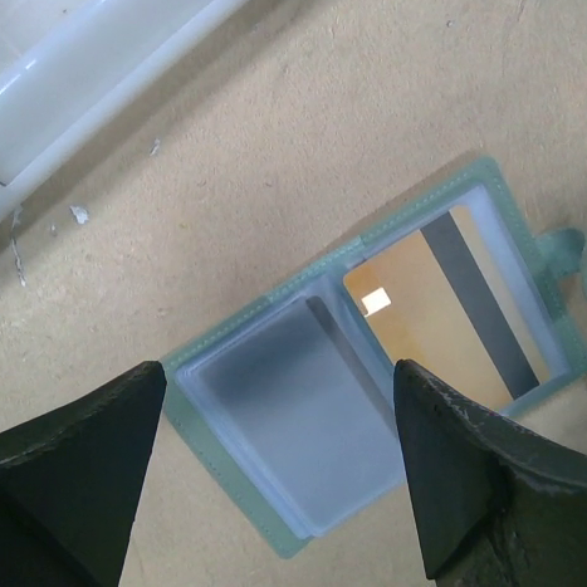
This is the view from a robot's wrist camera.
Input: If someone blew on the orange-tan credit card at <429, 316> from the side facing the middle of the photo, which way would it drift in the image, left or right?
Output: right
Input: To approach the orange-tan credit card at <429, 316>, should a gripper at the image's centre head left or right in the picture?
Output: right
